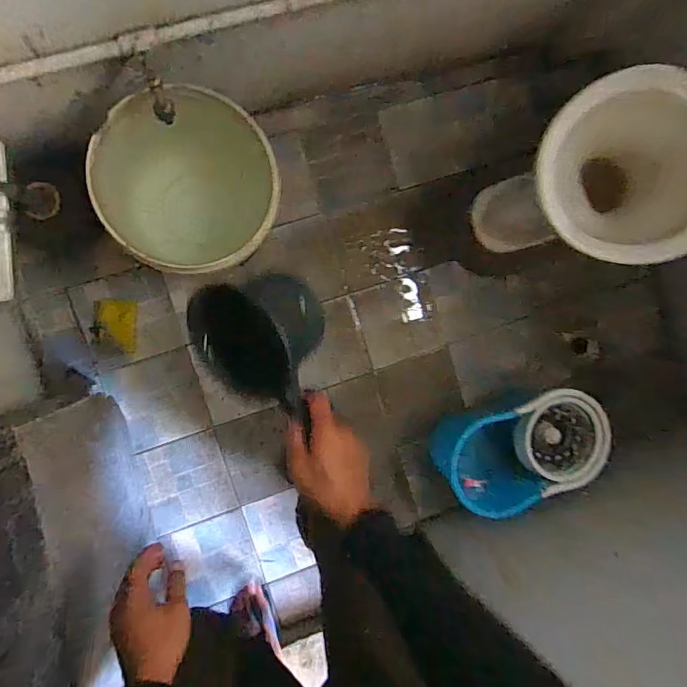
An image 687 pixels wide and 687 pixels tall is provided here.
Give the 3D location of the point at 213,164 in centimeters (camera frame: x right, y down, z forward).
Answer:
(-26.7, -36.7, 95.5)

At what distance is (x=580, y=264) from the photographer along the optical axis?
1.197 metres

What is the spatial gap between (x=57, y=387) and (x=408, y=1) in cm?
116.0

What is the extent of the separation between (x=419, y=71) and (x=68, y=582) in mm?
1236

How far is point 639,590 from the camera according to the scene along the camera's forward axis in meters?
0.853

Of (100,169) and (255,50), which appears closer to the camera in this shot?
(100,169)

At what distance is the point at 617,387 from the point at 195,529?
1180mm

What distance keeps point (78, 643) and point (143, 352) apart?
0.566m

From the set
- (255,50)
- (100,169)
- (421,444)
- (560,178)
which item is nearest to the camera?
(100,169)

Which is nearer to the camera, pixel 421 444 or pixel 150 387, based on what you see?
pixel 150 387

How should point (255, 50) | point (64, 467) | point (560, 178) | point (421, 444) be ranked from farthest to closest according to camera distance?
point (421, 444)
point (560, 178)
point (255, 50)
point (64, 467)

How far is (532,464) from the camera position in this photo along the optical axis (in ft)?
3.518

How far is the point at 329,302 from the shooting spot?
3.763 ft

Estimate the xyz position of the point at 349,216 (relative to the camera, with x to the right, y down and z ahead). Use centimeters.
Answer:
(1.3, -31.7, 117.2)

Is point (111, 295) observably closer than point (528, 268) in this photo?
Yes

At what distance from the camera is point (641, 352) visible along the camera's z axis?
1256 mm

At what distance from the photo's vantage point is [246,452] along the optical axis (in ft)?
3.782

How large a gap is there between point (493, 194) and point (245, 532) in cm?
100.1

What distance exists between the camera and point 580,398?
1.100 meters

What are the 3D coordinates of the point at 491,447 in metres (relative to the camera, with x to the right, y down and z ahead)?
(0.344, 0.240, 1.117)

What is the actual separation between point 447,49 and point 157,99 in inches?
29.35

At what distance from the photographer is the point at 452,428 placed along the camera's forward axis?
124.3 centimetres

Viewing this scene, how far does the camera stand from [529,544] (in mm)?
1040
